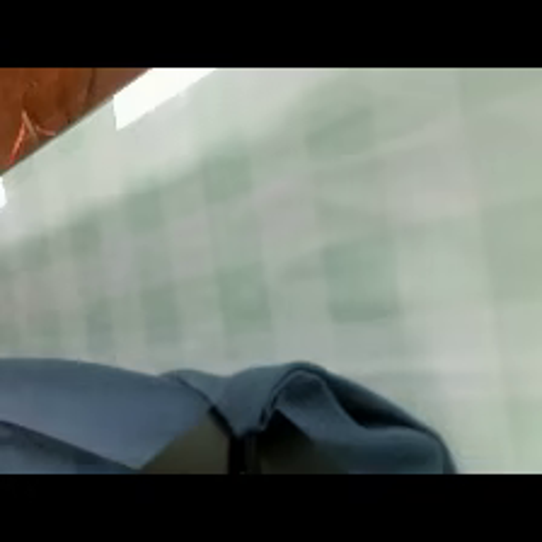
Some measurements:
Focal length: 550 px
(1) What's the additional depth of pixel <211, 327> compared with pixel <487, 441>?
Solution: About 108 mm
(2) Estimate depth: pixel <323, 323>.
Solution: About 286 mm
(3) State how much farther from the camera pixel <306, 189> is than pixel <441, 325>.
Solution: About 41 mm
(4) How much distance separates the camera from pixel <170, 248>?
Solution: About 362 mm
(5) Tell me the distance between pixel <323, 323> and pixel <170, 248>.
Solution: About 125 mm
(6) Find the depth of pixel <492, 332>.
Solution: About 229 mm
